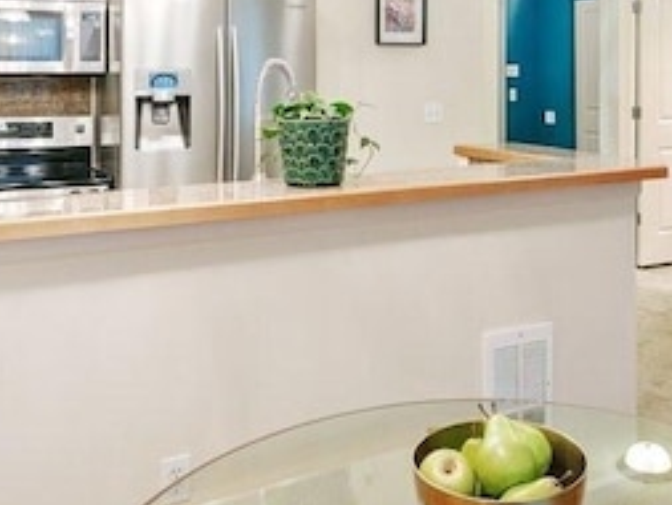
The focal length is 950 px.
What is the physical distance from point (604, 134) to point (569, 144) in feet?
3.52

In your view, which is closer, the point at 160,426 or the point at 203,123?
the point at 160,426

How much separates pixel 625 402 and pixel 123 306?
1.69 meters

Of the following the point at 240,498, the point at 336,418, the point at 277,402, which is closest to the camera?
the point at 240,498

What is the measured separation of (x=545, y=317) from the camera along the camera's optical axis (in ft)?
9.50

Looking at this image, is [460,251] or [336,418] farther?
[460,251]

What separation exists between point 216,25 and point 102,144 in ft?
2.65

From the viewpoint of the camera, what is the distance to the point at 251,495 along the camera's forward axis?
5.76ft

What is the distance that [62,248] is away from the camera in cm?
218

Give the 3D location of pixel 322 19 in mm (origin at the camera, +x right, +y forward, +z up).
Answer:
(-60, 4971, 1219)

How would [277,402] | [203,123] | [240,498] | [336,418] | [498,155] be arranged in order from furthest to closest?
[203,123]
[498,155]
[277,402]
[336,418]
[240,498]

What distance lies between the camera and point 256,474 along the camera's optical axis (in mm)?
1826

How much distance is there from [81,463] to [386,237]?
962 millimetres

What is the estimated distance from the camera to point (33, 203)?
2.27 metres

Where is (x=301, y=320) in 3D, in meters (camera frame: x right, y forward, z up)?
(-0.08, 2.51, -0.18)

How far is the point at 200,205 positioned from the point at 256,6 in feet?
8.41

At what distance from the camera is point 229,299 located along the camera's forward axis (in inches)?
94.6

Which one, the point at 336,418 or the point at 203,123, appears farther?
the point at 203,123

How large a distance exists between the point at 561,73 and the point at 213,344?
20.3ft

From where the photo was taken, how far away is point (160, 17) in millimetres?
4402

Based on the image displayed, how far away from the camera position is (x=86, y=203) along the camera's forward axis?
7.39 ft

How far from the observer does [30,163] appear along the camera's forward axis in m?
4.62

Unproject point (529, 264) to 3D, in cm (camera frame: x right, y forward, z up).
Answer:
(60, 286, -4)
